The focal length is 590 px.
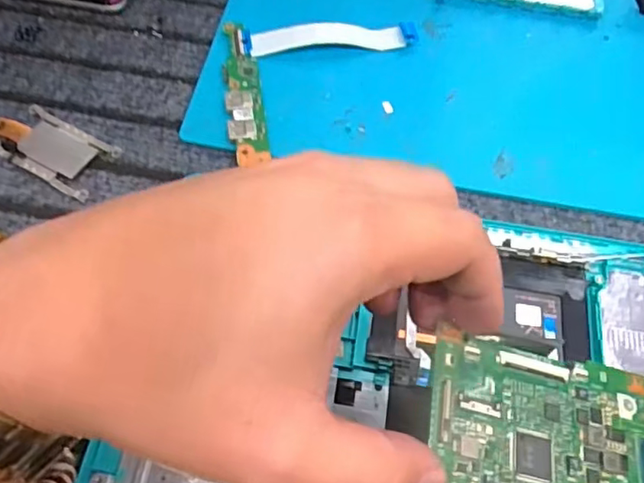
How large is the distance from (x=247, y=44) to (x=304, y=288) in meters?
0.256

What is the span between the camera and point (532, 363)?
0.219 m

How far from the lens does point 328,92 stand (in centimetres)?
35.6

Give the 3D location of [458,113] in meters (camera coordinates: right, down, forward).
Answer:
(0.081, -0.076, 0.352)

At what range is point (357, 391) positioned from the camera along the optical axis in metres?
0.264

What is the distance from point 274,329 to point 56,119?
252 mm

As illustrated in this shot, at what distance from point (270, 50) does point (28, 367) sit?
27.1cm

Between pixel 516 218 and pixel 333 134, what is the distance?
0.367ft

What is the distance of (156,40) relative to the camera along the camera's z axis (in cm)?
37.4

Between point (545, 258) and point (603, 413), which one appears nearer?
point (603, 413)

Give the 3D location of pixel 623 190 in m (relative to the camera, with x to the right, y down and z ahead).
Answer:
(0.172, -0.029, 0.338)

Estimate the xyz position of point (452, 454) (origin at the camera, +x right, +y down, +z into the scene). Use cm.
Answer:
(4.3, 7.0, 19.5)

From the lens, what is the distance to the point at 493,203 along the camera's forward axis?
0.324 m

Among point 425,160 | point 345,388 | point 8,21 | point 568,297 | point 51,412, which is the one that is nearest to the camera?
point 51,412

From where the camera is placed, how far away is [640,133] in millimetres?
360

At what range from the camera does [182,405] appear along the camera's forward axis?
0.145 meters

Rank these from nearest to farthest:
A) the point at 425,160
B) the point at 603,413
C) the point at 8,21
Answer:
the point at 603,413 < the point at 425,160 < the point at 8,21

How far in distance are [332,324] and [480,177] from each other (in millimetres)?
201

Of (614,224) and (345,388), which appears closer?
(345,388)

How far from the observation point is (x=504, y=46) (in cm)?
38.5

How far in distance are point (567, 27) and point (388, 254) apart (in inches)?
12.30

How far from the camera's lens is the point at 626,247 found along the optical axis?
31.0cm

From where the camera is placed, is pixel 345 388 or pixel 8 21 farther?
pixel 8 21
